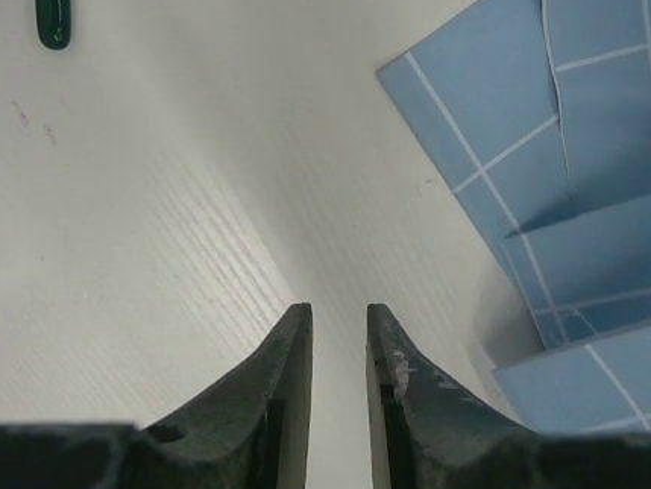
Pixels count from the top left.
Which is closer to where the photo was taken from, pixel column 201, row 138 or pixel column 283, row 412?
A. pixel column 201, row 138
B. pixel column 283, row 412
B. pixel column 283, row 412
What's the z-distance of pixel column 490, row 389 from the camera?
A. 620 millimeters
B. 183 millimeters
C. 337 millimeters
C. 337 millimeters
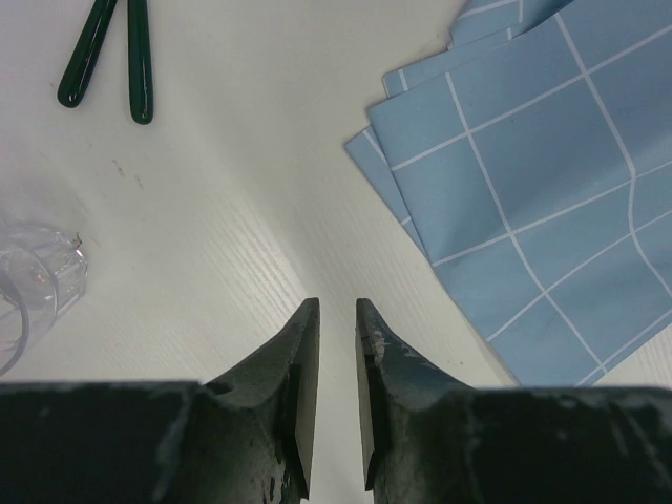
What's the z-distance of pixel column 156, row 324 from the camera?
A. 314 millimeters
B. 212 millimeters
A. 314 millimeters
